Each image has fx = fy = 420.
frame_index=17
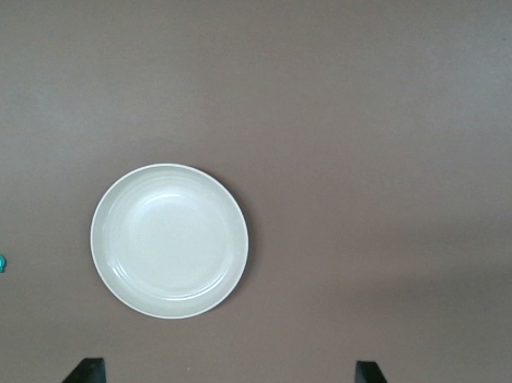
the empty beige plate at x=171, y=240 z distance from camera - 21 inches
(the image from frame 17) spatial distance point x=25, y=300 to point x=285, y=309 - 14 inches
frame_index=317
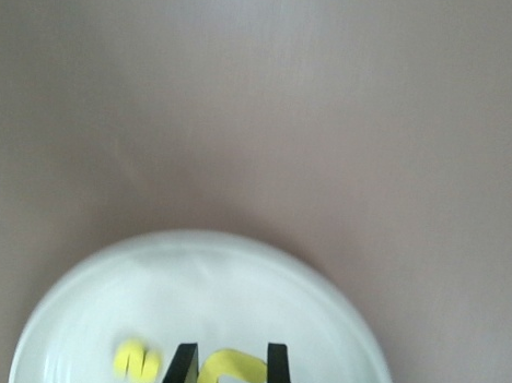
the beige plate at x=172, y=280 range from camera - 8 inches
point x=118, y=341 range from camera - 9 inches
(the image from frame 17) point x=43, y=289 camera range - 22 inches
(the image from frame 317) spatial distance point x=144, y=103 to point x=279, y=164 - 3 inches
